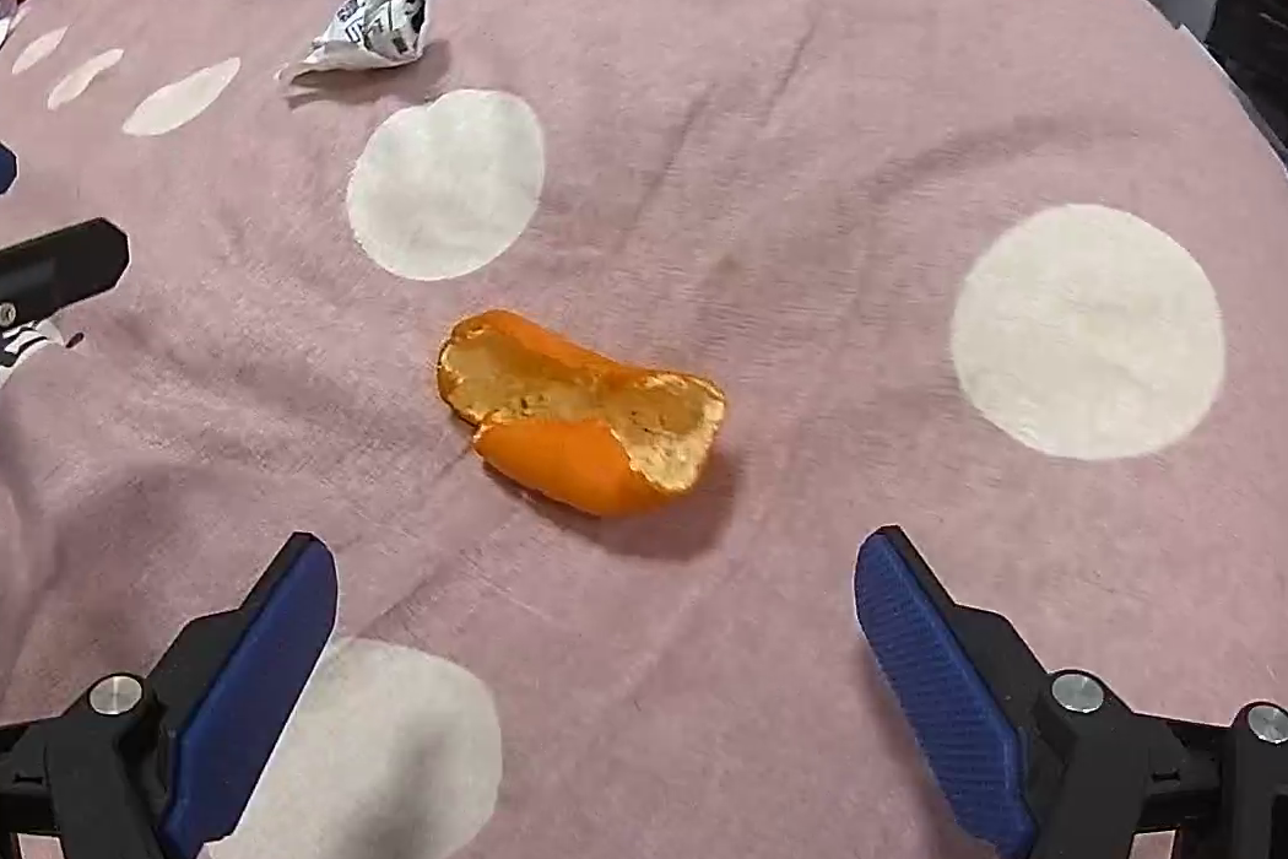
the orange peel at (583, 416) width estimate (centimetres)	3.8
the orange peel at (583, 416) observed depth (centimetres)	18.0
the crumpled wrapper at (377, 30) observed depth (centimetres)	24.5
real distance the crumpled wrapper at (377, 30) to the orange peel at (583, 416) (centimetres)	16.2
